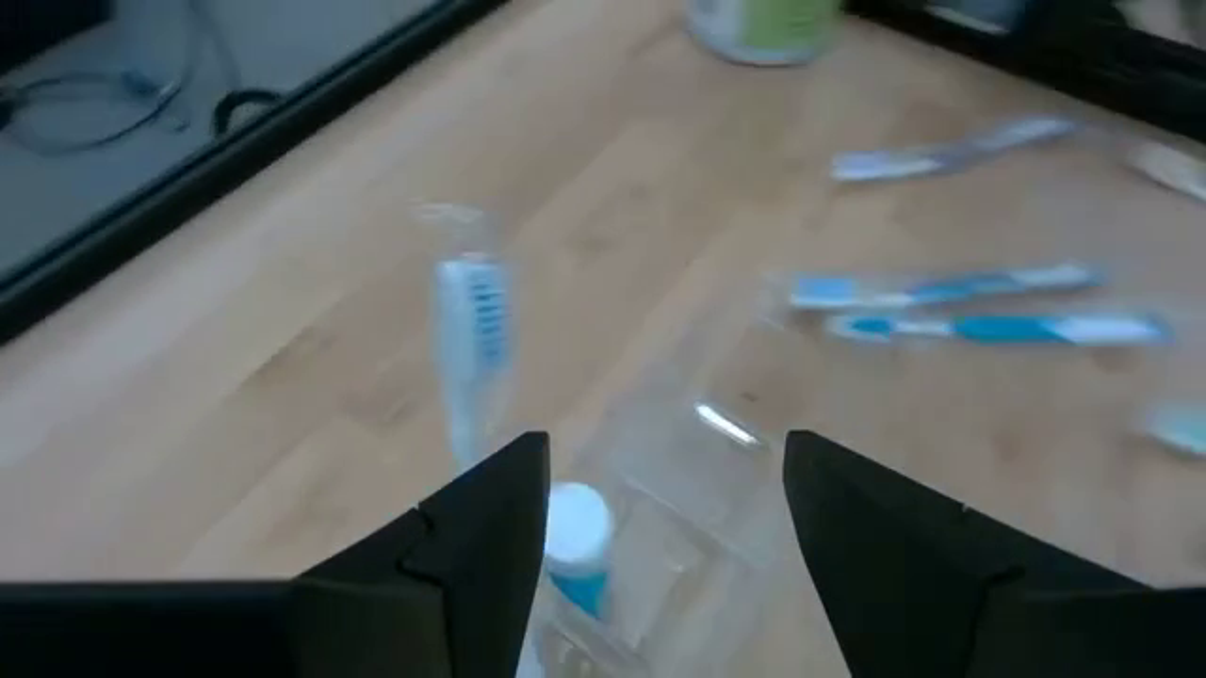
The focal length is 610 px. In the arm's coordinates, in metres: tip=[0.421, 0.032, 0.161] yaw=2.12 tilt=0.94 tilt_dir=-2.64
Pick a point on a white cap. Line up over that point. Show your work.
White cap: at (579, 526)
Going straight down, the gripper lands at: (607, 617)
Error right in the image ≈ -0.014 m
Error up in the image ≈ 0.007 m
Image right, in the arm's axes = (cos(yaw), sin(yaw)) = (cos(2.12), sin(2.12)) = (-0.522, 0.853)
Image up, in the arm's axes = (-sin(yaw), cos(yaw)) = (-0.853, -0.522)
Move = error right · image right + error up · image up = -0.014 · (-0.522, 0.853) + 0.007 · (-0.853, -0.522) = (0.001, -0.016) m
Goal = tip + move = (0.421, 0.032) + (0.001, -0.016) = (0.422, 0.016) m
Distance to move = √(0.001² + (-0.016)²) = 0.016 m
Already lined up (within 0.02 m)? 0.016 < 0.02, so yes
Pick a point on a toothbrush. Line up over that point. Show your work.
Toothbrush: at (1086, 328)
Going straight down, the gripper lands at: (607, 617)
Error right in the image ≈ 0.249 m
Error up in the image ≈ 0.139 m
Image right, in the arm's axes = (cos(yaw), sin(yaw)) = (cos(2.12), sin(2.12)) = (-0.522, 0.853)
Image up, in the arm's axes = (-sin(yaw), cos(yaw)) = (-0.853, -0.522)
Move = error right · image right + error up · image up = 0.249 · (-0.522, 0.853) + 0.139 · (-0.853, -0.522) = (-0.249, 0.140) m
Goal = tip + move = (0.421, 0.032) + (-0.249, 0.140) = (0.172, 0.172) m
Distance to move = √((-0.249)² + 0.140²) = 0.286 m
Already lined up (within 0.02 m)? 0.286 ≥ 0.02, so no
